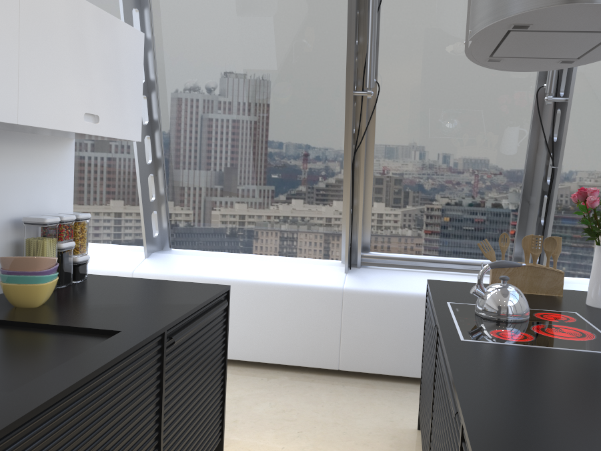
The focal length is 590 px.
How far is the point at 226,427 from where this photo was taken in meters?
3.27

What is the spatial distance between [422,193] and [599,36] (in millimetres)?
2293

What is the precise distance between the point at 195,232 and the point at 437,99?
6.96ft

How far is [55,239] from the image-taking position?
253 centimetres

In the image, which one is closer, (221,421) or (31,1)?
(31,1)

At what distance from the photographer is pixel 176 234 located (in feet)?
15.6

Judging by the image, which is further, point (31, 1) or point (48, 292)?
point (48, 292)

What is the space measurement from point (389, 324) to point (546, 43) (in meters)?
2.32

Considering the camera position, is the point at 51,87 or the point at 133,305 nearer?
the point at 51,87

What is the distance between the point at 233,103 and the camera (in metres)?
4.30

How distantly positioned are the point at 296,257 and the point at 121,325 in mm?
2674

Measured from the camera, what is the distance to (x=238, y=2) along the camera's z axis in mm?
4039

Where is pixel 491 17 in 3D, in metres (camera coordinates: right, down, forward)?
(0.64, -0.70, 1.97)

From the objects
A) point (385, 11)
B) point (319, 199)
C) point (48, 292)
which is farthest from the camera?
point (319, 199)

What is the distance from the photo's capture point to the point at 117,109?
2.61 meters

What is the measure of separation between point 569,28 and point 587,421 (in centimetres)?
128

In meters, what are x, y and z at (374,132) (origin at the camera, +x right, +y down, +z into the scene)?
(0.52, -0.66, 4.17)

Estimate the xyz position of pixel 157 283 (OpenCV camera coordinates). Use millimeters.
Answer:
(-676, 272, 2813)

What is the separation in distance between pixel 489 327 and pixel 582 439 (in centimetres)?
96

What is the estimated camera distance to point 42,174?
2681 mm

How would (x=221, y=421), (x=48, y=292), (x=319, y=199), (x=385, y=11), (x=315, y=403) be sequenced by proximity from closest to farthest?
(x=48, y=292) → (x=221, y=421) → (x=315, y=403) → (x=385, y=11) → (x=319, y=199)

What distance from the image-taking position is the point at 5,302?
7.55 ft

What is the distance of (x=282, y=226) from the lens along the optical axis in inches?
180
